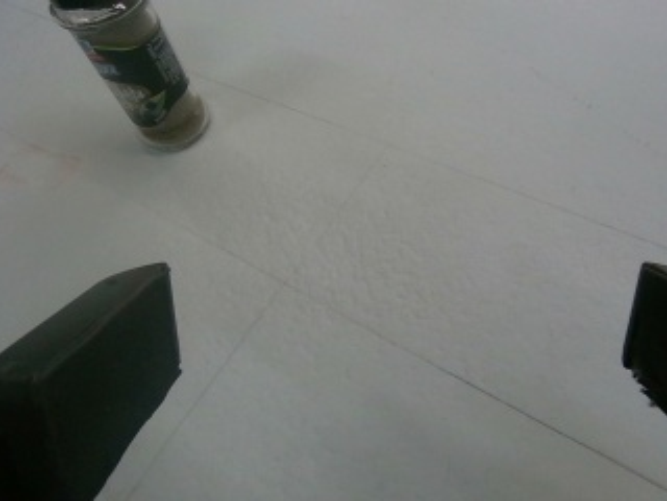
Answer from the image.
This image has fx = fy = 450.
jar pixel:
x=136, y=80
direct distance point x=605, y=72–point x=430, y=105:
3.9 in
